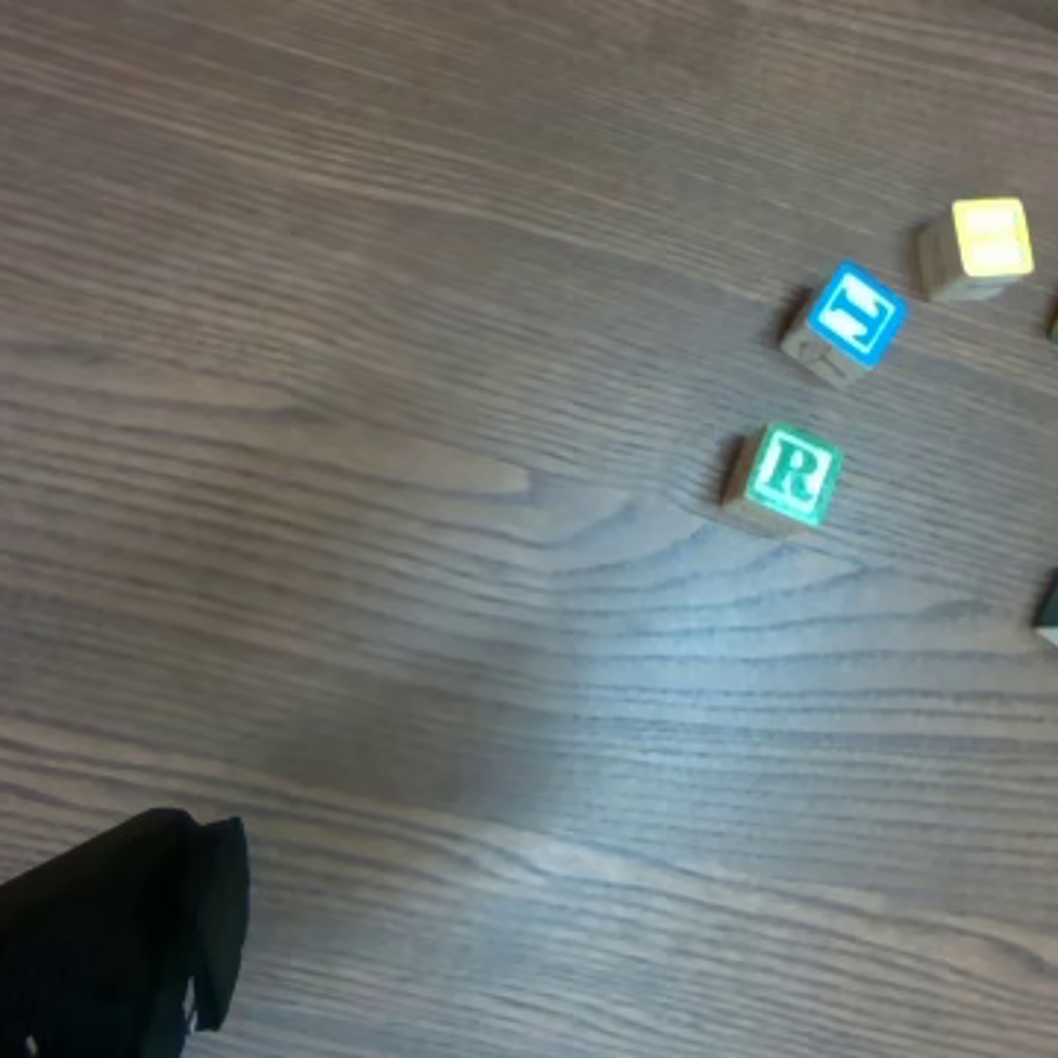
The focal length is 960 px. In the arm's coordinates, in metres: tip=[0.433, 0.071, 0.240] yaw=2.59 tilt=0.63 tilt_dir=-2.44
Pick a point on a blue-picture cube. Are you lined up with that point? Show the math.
Blue-picture cube: pixel (847, 318)
Spot straight below the gripper: (505, 723)
Gap right in the image ≈ 0.116 m
Gap up in the image ≈ 0.144 m
Image right, in the arm's axes = (cos(yaw), sin(yaw)) = (cos(2.59), sin(2.59)) = (-0.852, 0.524)
Image up, in the arm's axes = (-sin(yaw), cos(yaw)) = (-0.524, -0.852)
Move = gap right * image right + gap up * image up = 0.116 * (-0.852, 0.524) + 0.144 * (-0.524, -0.852) = (-0.174, -0.062) m
Goal = tip + move = (0.433, 0.071) + (-0.174, -0.062) = (0.259, 0.009) m
Length of the move = sqrt((-0.174)^2 + (-0.062)^2) = 0.185 m
Lined up (within 0.02 m)? 0.185 >= 0.02, so no
